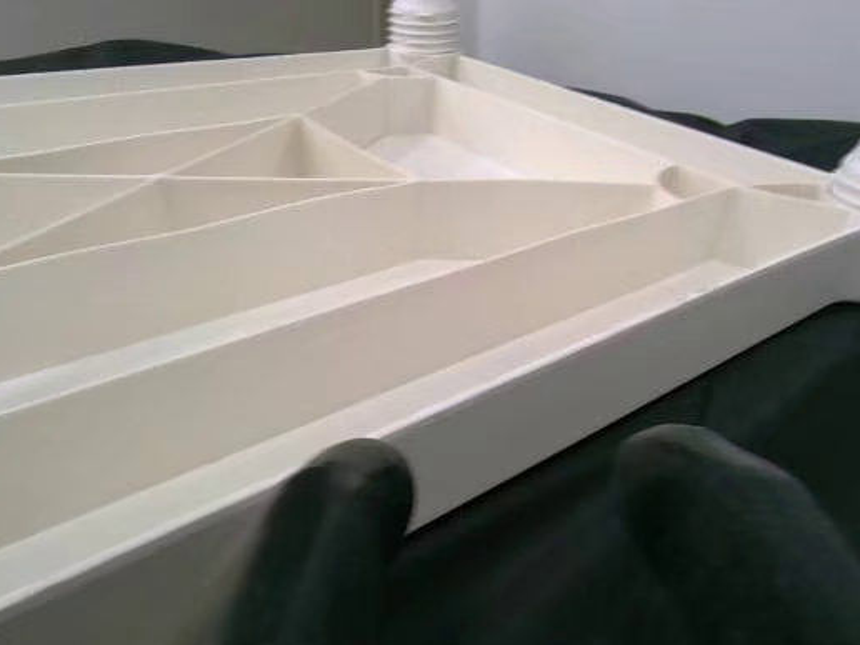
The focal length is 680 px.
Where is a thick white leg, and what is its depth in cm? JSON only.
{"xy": [424, 25], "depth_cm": 37.8}
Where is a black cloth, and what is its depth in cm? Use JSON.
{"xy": [520, 625], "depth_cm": 12.5}
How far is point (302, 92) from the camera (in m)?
0.335
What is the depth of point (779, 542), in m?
0.069
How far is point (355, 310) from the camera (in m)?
0.168
